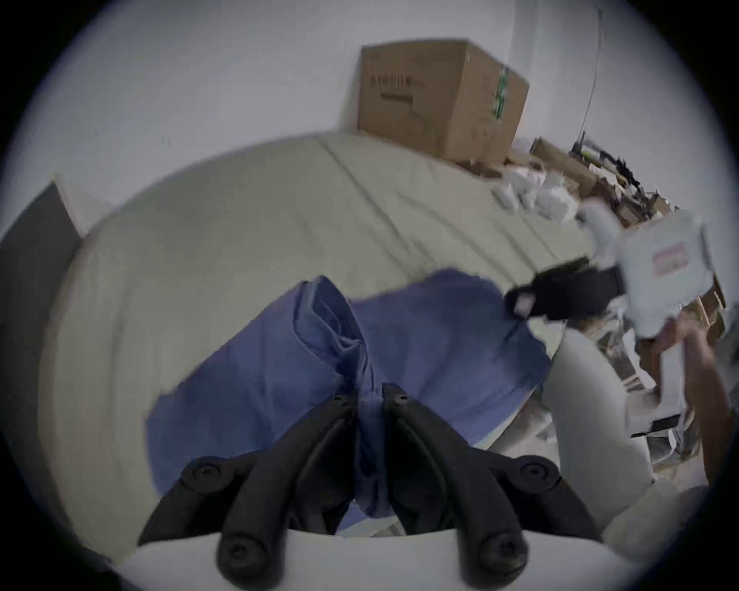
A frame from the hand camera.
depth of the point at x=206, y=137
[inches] 22 inches
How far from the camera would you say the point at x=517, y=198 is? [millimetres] 524 millimetres
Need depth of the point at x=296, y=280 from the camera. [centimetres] 23 centimetres
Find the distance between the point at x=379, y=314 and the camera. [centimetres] 20 centimetres
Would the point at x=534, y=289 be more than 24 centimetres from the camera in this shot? no
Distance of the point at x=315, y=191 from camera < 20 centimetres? no
